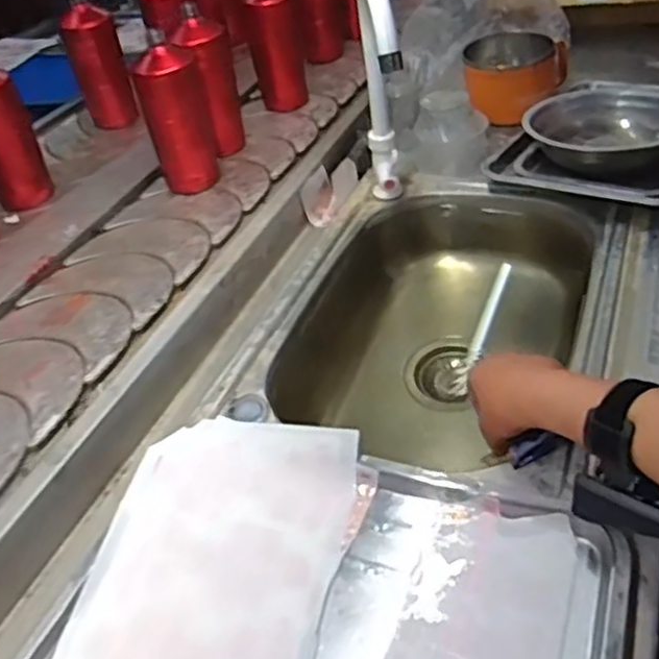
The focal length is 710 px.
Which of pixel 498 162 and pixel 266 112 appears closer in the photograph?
pixel 498 162

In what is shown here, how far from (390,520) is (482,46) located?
0.734 metres

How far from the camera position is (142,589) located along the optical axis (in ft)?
1.865

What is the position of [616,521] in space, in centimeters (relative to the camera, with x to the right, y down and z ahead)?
(19.5, 12.7, 49.4)

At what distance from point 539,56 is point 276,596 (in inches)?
32.94

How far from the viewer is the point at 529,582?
0.517 meters

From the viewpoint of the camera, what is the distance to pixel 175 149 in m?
0.933

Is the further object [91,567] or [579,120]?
[579,120]

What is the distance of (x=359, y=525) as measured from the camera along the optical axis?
1.901 ft

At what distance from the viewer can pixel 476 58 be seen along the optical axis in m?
1.007

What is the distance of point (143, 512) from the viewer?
0.607 m

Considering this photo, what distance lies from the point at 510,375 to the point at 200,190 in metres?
0.569

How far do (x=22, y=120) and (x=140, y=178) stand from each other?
6.62 inches

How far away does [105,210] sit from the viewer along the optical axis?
964 millimetres

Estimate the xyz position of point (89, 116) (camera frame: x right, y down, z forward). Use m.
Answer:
(-0.404, -0.364, 1.184)

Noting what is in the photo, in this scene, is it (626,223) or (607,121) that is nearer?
(626,223)

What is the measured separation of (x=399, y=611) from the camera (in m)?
0.530

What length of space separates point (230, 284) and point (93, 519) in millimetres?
278

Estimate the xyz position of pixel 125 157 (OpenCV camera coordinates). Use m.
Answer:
(-0.299, -0.257, 1.040)

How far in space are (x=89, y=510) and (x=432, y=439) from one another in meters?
0.348

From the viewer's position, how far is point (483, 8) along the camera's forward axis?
1.018 m

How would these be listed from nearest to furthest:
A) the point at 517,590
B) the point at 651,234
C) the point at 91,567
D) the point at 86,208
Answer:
the point at 517,590, the point at 91,567, the point at 651,234, the point at 86,208

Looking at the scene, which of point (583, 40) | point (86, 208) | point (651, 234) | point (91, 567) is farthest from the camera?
point (583, 40)
